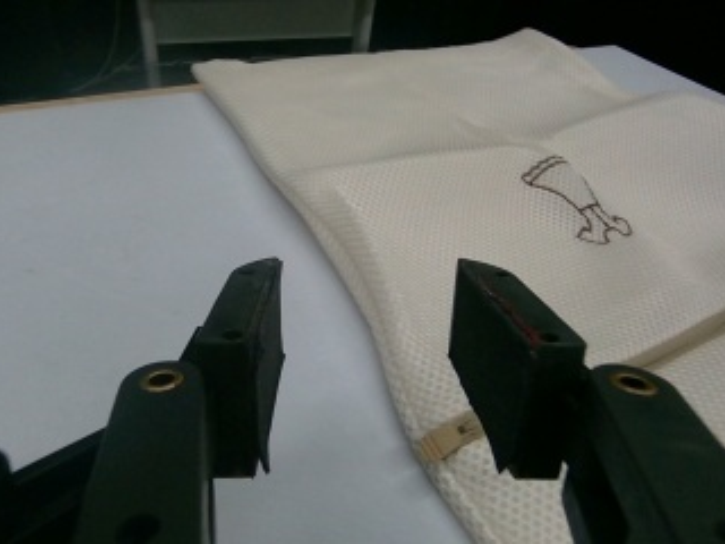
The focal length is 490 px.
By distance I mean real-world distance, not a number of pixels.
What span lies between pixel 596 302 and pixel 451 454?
13.7 centimetres

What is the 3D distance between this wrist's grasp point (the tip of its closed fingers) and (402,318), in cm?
13.4

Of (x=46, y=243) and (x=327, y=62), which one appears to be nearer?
(x=46, y=243)

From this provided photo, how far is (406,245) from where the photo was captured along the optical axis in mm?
284

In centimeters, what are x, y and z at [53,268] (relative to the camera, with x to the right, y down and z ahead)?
(-15.8, -0.2, 23.8)

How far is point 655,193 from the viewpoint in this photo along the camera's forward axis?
0.37m

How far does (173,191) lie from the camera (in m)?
0.29

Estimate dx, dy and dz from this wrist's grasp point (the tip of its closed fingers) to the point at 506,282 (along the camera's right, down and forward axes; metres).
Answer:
(0.027, -0.006, -0.018)

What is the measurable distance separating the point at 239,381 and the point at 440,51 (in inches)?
20.49

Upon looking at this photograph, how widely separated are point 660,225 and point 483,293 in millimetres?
315

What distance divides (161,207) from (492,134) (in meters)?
0.27

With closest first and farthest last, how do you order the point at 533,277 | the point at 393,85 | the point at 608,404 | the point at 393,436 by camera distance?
the point at 608,404, the point at 393,436, the point at 533,277, the point at 393,85

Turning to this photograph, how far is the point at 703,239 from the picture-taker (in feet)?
1.13

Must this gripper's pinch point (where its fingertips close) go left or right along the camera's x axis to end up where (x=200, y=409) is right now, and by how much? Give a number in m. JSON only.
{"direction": "left", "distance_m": 0.021}

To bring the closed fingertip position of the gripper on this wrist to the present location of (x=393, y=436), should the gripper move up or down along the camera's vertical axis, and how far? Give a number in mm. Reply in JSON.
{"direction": "down", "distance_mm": 61}

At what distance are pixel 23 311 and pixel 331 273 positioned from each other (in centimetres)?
15.2

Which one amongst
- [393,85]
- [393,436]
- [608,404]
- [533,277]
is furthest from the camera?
[393,85]

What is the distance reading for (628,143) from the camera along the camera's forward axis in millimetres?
396

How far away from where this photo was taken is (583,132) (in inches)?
15.41

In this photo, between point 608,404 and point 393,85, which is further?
point 393,85

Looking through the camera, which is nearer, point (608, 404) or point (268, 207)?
point (608, 404)

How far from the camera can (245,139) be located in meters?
0.34

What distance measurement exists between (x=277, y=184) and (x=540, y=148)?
0.20 metres

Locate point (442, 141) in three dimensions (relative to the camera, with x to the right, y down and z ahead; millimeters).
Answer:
(61, -101, 386)

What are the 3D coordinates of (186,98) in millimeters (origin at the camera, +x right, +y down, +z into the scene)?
(-140, -138, 378)

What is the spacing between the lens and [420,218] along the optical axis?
300 millimetres

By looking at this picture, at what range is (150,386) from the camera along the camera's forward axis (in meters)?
0.07
